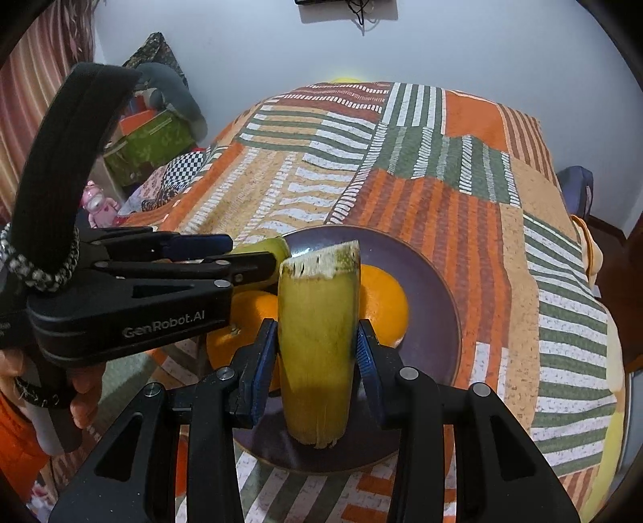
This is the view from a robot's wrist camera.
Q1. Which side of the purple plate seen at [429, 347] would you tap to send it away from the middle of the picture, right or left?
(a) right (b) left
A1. b

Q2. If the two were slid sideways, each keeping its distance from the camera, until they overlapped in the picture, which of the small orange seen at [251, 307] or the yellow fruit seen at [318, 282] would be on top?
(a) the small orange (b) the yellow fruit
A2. b

